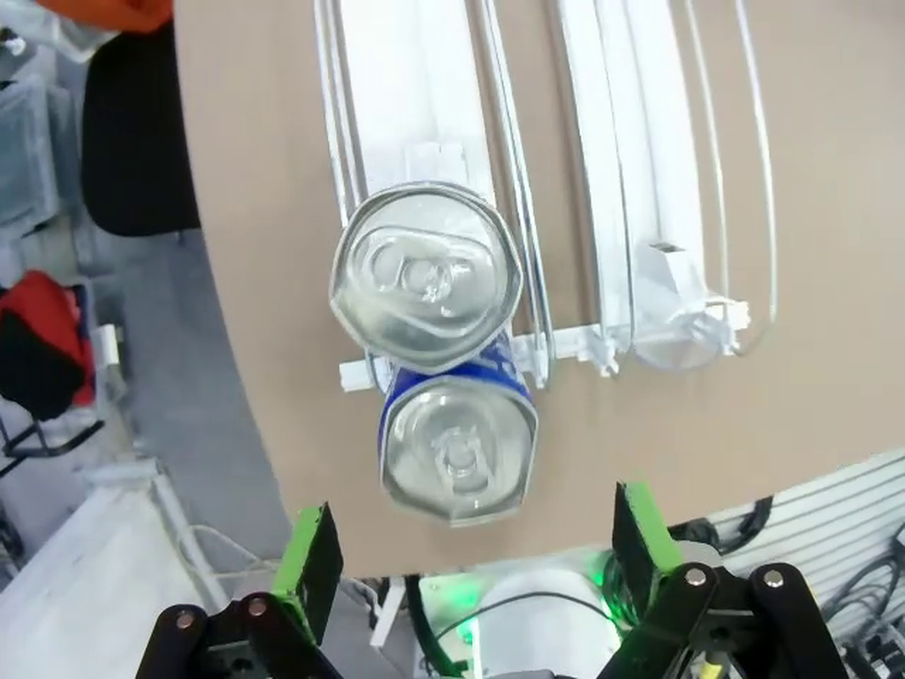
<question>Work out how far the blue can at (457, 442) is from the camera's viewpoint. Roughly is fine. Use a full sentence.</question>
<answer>From the lens, the blue can at (457, 442) is about 15 centimeters away.</answer>
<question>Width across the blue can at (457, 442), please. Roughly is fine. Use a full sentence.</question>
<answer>To fit around the blue can at (457, 442), the fingers should spread 5 centimeters.</answer>
